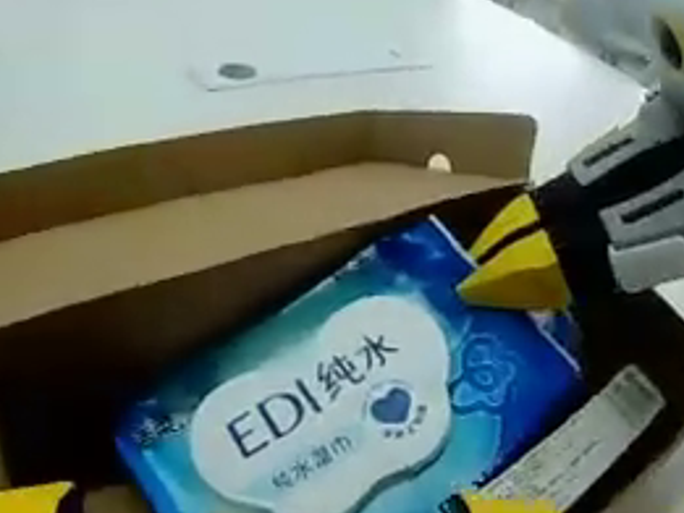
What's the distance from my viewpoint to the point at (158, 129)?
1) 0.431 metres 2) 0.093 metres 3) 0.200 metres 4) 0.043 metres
1)
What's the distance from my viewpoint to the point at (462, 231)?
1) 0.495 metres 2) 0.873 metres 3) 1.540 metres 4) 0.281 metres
4)
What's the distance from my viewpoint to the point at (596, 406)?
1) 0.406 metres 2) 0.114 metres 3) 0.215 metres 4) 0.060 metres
3)
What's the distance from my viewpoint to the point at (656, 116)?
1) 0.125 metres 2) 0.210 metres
2)
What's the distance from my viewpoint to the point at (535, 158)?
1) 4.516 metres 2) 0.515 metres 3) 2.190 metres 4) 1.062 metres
2)
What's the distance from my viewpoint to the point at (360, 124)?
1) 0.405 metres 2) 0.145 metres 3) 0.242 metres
1)
